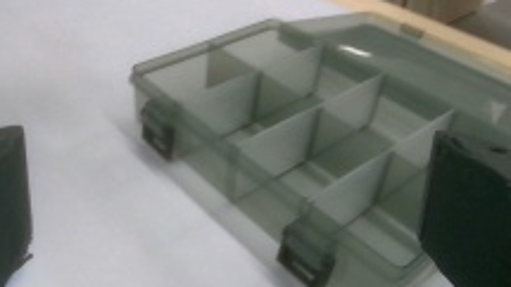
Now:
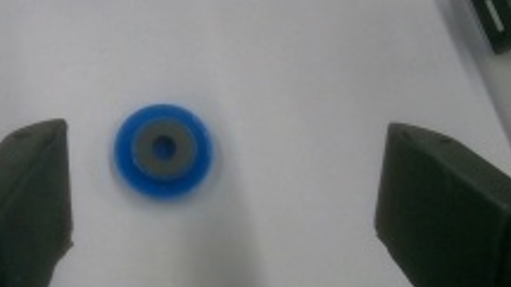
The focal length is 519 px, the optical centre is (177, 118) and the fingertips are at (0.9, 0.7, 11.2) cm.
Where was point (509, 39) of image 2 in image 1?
[167, 149]
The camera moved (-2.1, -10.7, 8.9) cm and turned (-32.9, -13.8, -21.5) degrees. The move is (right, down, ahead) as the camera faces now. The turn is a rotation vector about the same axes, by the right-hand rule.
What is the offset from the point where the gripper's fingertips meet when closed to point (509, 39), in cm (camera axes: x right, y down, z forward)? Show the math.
Same point in image 1: (167, 149)
Lens distortion: small
Without the rotation = (167, 149) rotated by (32.9, 13.8, 21.5) degrees = (353, -152)
Shift in y = -152 - 39 = -191 px
Pixels from centre = -152 - 118 = -270 px
Depth = (focal length * move down - pixels from centre * move ahead) / shift = (519 * (-10.7) - (-270) * 8.9) / (-191) = (-5553.3 - (-2403)) / (-191) = -3150.3 / (-191) = 16.5 cm
Right of the camera ≈ 10.7 cm
Down from the camera ≈ -2.6 cm
Offset = (right, down, depth) - fingertips = (10.7, -2.6, 16.5) - (0.9, 0.7, 11.2) = (9.8, -3.3, 5.3) cm
Between the fingers? no
